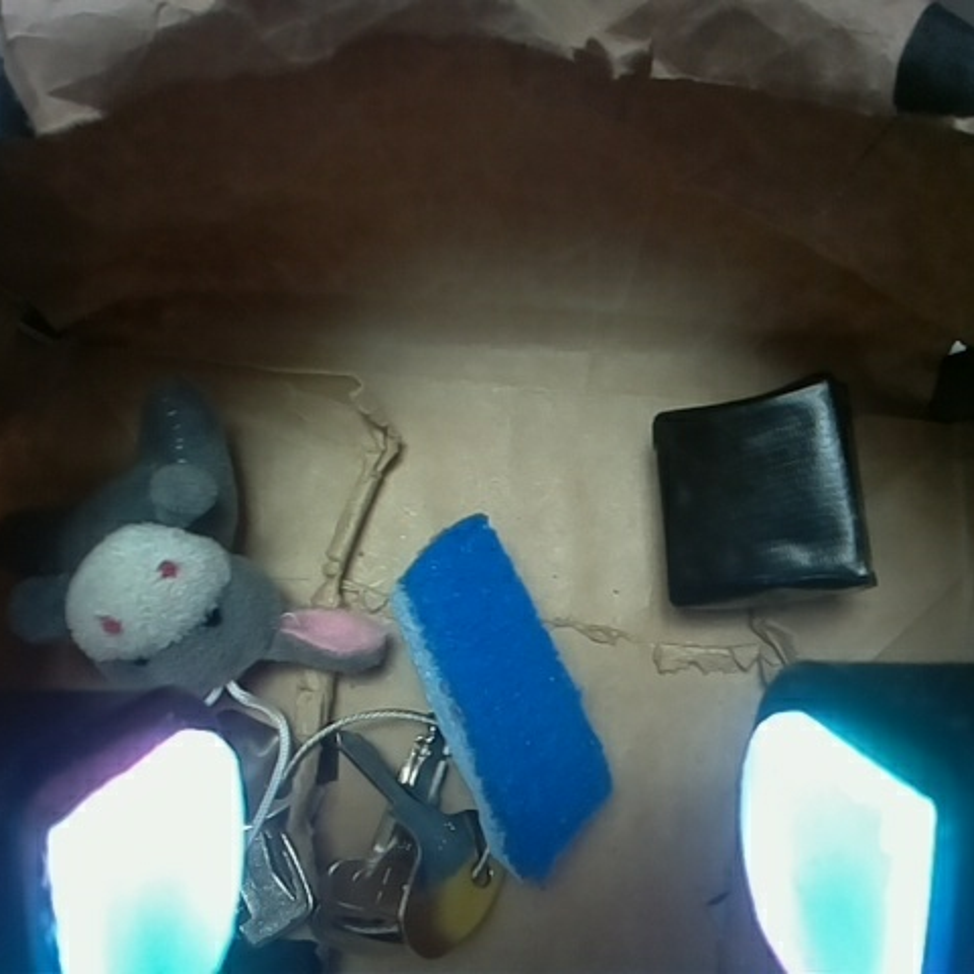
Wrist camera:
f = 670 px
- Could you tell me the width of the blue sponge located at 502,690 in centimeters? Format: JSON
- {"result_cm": 2.9}
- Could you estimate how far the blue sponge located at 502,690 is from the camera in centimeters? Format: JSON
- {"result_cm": 13.8}
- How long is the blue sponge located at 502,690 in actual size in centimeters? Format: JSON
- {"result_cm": 6.9}
